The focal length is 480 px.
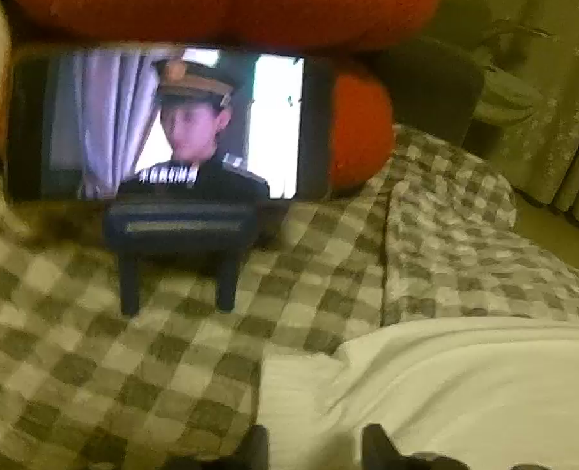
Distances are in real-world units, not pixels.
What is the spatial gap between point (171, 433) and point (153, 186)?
0.368 ft

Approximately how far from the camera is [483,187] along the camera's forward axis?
55.4cm

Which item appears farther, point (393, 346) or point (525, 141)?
point (525, 141)

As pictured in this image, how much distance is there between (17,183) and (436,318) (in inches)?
8.91

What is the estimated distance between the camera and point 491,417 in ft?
0.643

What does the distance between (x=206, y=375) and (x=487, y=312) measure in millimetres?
167

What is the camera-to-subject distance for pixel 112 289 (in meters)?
0.244

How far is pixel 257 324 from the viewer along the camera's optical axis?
0.800 feet

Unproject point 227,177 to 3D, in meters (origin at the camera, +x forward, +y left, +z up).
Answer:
(0.230, 0.030, 0.028)

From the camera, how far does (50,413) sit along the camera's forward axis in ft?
0.574

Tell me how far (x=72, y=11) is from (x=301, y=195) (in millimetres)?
199

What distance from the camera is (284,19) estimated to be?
0.293m

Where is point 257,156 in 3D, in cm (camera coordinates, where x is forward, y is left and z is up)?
(23.4, 1.6, 3.9)

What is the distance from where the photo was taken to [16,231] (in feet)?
0.823

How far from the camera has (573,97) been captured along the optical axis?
152.1cm

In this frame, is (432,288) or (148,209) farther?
(432,288)

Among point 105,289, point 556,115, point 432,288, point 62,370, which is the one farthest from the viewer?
point 556,115

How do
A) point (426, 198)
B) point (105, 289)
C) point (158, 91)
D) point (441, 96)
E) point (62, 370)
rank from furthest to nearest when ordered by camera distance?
point (441, 96)
point (426, 198)
point (105, 289)
point (158, 91)
point (62, 370)

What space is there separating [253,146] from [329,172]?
0.042m

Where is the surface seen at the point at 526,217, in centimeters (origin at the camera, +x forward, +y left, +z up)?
(161.0, -86.3, 9.2)

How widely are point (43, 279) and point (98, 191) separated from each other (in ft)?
0.214

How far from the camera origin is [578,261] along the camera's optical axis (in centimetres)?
141.6

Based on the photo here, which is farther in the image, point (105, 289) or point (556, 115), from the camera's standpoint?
point (556, 115)
